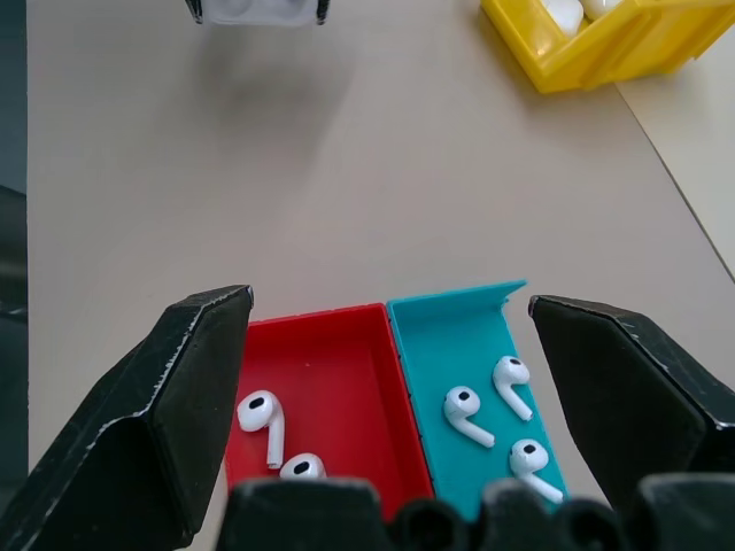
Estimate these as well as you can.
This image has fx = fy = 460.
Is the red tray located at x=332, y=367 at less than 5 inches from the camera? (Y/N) N
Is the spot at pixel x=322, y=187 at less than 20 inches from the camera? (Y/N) Y
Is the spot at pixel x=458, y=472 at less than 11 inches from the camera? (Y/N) Y
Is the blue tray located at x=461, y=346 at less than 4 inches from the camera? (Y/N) N
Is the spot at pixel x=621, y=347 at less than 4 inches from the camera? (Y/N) Y
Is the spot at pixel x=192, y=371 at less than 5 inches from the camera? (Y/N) Y
